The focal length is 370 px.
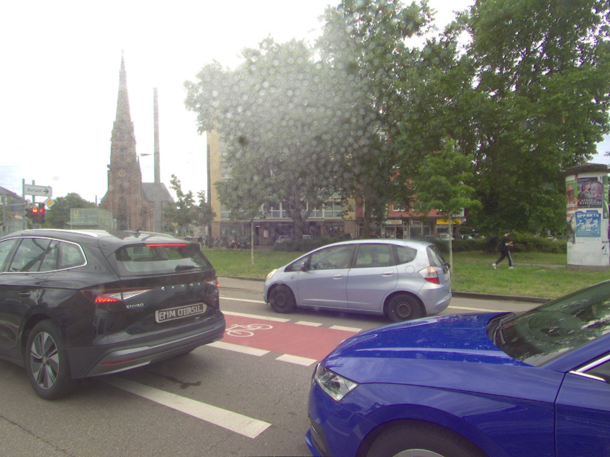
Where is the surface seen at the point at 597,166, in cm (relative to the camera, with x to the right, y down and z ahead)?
(1149, -233, 1542)

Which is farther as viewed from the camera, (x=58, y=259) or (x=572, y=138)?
(x=572, y=138)

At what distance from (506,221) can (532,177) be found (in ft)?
11.6

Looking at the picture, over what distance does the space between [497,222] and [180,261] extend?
92.0ft

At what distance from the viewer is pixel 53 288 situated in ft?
11.4

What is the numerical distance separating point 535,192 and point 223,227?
36857mm

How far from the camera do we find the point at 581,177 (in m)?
15.6

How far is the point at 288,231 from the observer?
52.2m

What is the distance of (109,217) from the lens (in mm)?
39429

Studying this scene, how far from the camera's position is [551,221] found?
22193mm

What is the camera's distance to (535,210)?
76.7 feet

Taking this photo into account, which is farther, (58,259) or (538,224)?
(538,224)

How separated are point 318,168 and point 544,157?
45.8 feet

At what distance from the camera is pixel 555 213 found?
23.0 meters

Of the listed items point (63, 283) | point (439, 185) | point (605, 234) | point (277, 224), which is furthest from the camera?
point (277, 224)

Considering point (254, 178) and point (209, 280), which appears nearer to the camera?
point (209, 280)

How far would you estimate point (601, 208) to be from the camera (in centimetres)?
1538

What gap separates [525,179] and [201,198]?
2781 cm

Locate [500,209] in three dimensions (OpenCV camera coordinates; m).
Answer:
(13.04, -1.20, 25.86)

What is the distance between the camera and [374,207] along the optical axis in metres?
35.7

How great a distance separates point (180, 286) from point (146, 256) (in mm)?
473

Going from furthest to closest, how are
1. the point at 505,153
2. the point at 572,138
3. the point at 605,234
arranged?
the point at 505,153, the point at 572,138, the point at 605,234

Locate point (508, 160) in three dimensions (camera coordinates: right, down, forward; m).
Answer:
(11.50, -3.70, 21.92)
